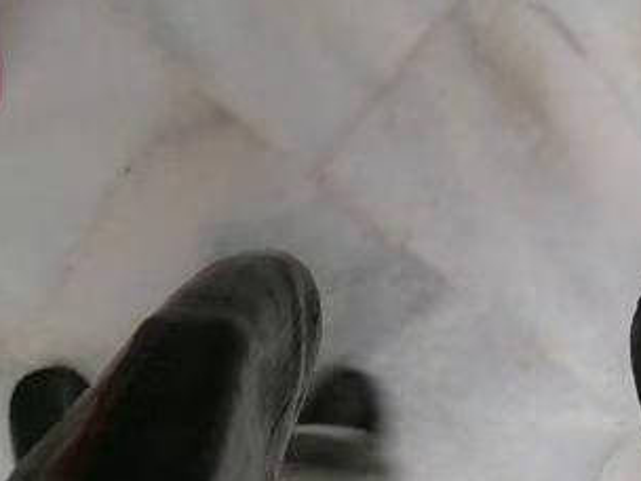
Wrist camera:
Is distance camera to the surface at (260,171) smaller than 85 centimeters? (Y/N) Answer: Y.
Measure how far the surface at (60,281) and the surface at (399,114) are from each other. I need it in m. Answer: 0.293 meters.
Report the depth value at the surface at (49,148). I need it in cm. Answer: 67.5 centimeters.
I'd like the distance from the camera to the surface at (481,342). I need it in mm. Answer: 646 millimeters.
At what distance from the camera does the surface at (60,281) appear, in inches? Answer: 26.5 inches.
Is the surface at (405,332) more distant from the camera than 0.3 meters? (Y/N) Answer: Y.
